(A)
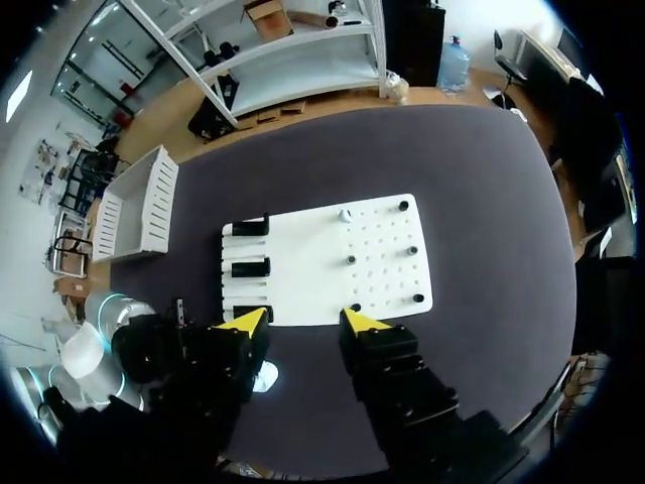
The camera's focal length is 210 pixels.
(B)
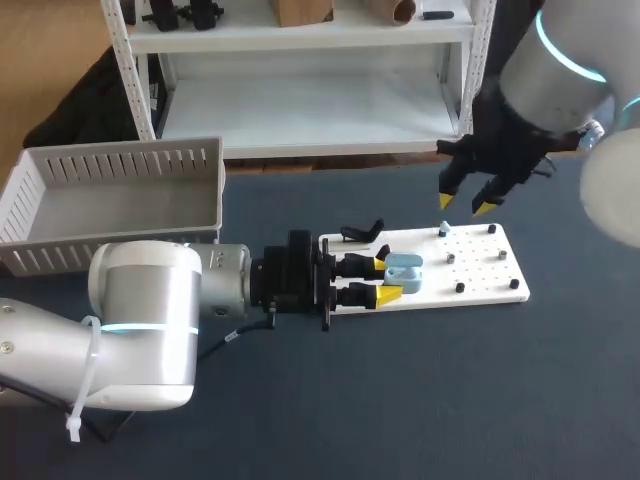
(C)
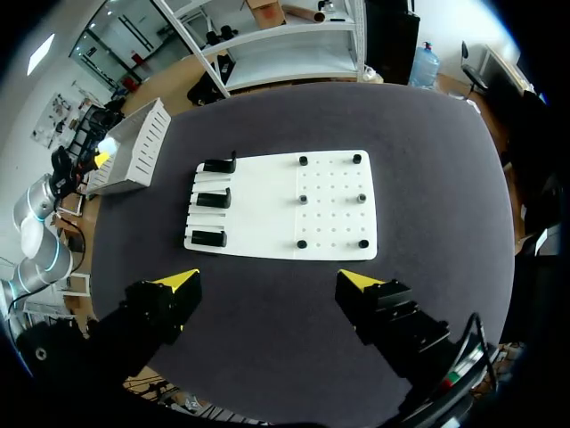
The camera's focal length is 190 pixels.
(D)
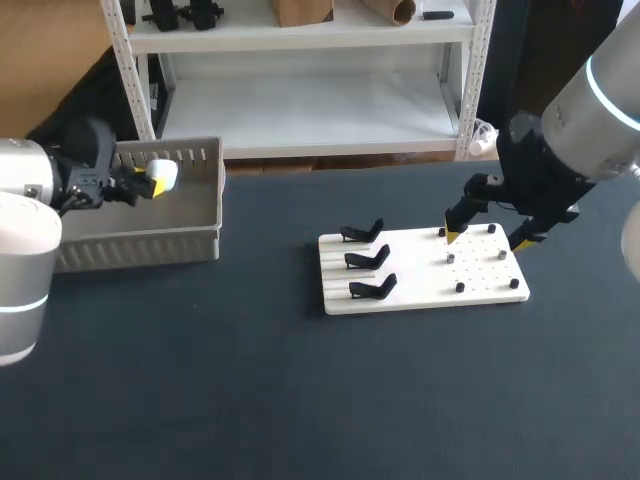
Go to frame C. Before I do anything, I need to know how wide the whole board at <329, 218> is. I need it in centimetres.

15.8 centimetres

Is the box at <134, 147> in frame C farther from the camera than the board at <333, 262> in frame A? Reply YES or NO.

YES

